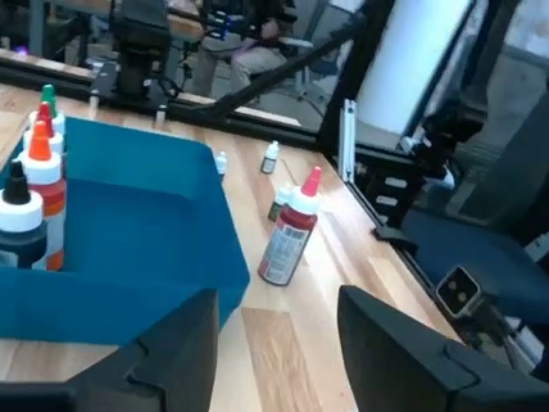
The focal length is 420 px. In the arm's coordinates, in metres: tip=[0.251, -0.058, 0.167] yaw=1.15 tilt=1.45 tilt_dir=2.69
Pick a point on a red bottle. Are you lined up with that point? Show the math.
Red bottle: pixel (296, 220)
Where the gripper would land if lowered straight down: below the picture
Gap right in the picture ≈ 0.060 m
Gap up in the picture ≈ 0.250 m
Picture right, in the arm's axes = (cos(yaw), sin(yaw)) = (cos(1.15), sin(1.15)) = (0.408, 0.913)
Picture up, in the arm's axes = (-sin(yaw), cos(yaw)) = (-0.913, 0.408)
Move = gap right × picture right + gap up × picture up = 0.060 × (0.408, 0.913) + 0.250 × (-0.913, 0.408) = (-0.204, 0.157) m
Target = tip + move = (0.251, -0.058) + (-0.204, 0.157) = (0.047, 0.099) m
Distance to move = √((-0.204)² + 0.157²) = 0.257 m
Lined up (within 0.02 m)? 0.257 ≥ 0.02, so no
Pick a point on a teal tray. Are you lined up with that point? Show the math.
Teal tray: pixel (152, 238)
Where the gripper would land if lowered straight down: below the picture
Gap right in the picture ≈ -0.065 m
Gap up in the picture ≈ 0.284 m
Picture right, in the arm's axes = (cos(yaw), sin(yaw)) = (cos(1.15), sin(1.15)) = (0.408, 0.913)
Picture up, in the arm's axes = (-sin(yaw), cos(yaw)) = (-0.913, 0.408)
Move = gap right × picture right + gap up × picture up = -0.065 × (0.408, 0.913) + 0.284 × (-0.913, 0.408) = (-0.286, 0.057) m
Target = tip + move = (0.251, -0.058) + (-0.286, 0.057) = (-0.035, -0.001) m
Distance to move = √((-0.286)² + 0.057²) = 0.292 m
Lined up (within 0.02 m)? 0.292 ≥ 0.02, so no
